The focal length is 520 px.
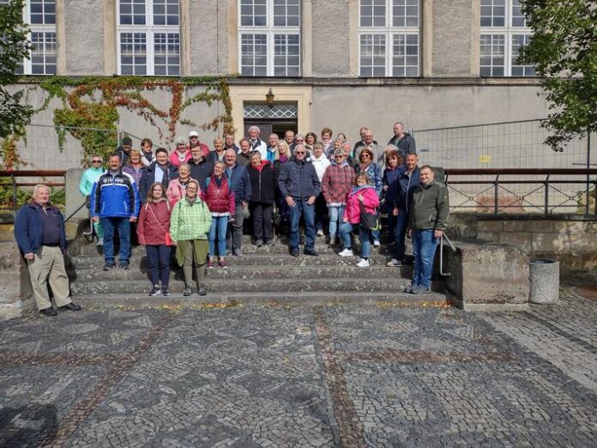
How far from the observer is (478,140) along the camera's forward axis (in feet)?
43.7

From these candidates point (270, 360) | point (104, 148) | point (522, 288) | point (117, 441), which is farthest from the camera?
point (104, 148)

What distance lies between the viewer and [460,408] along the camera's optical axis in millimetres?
4211

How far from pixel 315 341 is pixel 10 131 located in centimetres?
614

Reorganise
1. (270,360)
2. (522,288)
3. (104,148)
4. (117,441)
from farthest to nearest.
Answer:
(104,148)
(522,288)
(270,360)
(117,441)

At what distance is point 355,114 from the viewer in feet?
47.7

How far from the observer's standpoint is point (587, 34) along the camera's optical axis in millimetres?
7855

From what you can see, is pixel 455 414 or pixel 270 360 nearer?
pixel 455 414

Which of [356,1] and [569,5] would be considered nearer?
[569,5]

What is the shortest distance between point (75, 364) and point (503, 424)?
4021 mm

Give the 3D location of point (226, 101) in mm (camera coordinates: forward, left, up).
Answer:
(14406, 1989, 3354)

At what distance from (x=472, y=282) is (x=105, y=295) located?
5.41 metres

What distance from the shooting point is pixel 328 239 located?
9.45m

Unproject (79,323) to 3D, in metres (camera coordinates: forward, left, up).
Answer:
(6.85, 2.86, -1.29)

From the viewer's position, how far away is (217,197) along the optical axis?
8328 mm

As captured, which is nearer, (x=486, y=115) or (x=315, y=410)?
(x=315, y=410)

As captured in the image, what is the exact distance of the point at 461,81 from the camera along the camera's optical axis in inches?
574

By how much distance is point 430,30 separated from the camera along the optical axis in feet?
48.1

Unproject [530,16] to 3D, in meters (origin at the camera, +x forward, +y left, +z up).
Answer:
(8.63, -3.82, 3.41)

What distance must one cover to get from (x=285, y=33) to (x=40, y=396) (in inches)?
496

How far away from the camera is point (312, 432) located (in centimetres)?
383

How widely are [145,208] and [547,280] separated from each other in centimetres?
611

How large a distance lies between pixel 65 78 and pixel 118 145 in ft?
12.9
